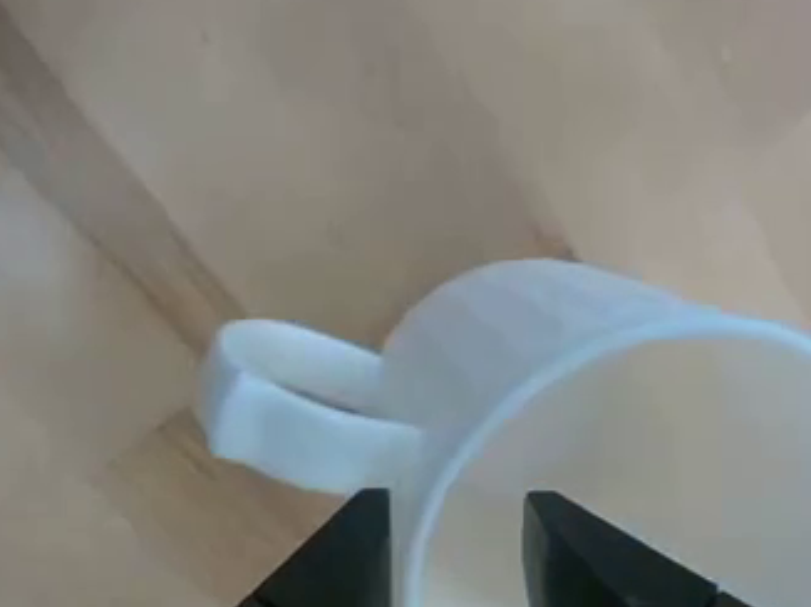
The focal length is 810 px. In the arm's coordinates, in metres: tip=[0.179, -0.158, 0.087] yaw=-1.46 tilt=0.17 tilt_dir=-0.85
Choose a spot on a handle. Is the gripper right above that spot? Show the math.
Handle: at (251, 410)
Going straight down, the gripper lands at: (388, 361)
Error right in the picture ≈ -0.031 m
Error up in the picture ≈ 0.010 m (as if seen from straight overhead; perspective puts the point's pixel below the landing spot)
Picture right, in the arm's axes = (cos(yaw), sin(yaw)) = (cos(-1.46), sin(-1.46)) = (0.111, -0.994)
Picture up, in the arm's axes = (-sin(yaw), cos(yaw)) = (0.994, 0.111)
Move = error right × picture right + error up × picture up = -0.031 × (0.111, -0.994) + 0.010 × (0.994, 0.111) = (0.006, 0.032) m
Target = tip + move = (0.179, -0.158) + (0.006, 0.032) = (0.185, -0.126) m
Length of the move = √(0.006² + 0.032²) = 0.033 m
Lined up (within 0.02 m)? 0.033 ≥ 0.02, so no
